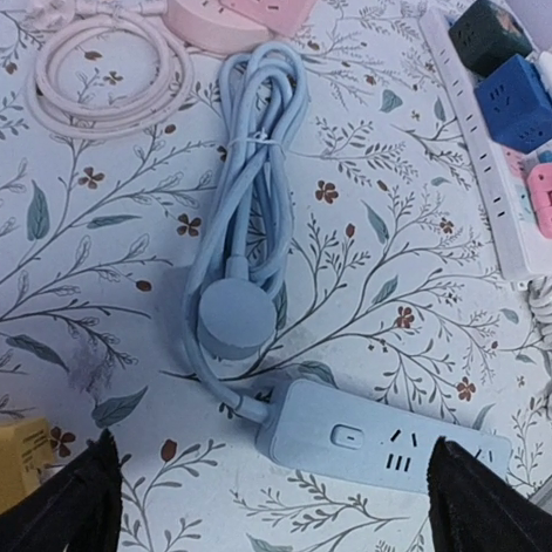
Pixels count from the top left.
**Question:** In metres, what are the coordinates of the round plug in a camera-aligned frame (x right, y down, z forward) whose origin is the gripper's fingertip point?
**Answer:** -0.018, -0.028, 0.081

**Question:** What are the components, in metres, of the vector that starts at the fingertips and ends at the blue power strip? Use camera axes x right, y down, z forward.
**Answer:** 0.050, 0.037, 0.094

